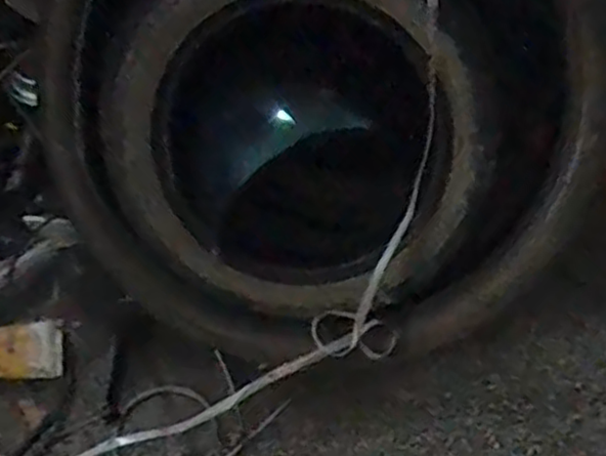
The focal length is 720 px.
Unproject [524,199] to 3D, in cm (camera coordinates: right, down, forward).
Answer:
(20.9, -2.7, 66.9)

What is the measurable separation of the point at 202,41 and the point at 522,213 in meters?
0.337

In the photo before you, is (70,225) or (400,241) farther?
(70,225)

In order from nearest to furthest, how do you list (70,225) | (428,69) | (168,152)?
(428,69) → (168,152) → (70,225)

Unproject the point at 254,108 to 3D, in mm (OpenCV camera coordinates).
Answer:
(-45, -111, 664)

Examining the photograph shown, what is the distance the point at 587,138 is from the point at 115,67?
438 millimetres

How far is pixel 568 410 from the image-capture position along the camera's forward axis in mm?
747

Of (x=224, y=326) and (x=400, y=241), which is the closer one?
(x=400, y=241)

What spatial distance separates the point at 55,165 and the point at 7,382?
9.98 inches

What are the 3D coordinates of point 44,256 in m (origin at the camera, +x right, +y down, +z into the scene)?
(-0.297, 0.033, 0.843)

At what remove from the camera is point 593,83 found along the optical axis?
641 mm

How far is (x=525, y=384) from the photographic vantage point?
0.763m

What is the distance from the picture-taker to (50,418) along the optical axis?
740mm

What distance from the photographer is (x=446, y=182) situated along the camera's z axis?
2.174 feet

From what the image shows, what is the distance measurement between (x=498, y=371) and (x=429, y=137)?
0.283m

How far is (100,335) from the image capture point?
78.7 cm

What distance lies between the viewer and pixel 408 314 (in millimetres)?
702

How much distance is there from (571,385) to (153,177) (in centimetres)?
49.2

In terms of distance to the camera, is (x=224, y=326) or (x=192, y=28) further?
(x=224, y=326)

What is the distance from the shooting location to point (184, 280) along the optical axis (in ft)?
2.430

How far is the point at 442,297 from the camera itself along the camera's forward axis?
27.50 inches

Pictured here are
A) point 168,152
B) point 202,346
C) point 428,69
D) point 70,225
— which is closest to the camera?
point 428,69

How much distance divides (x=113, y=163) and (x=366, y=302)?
0.937 feet
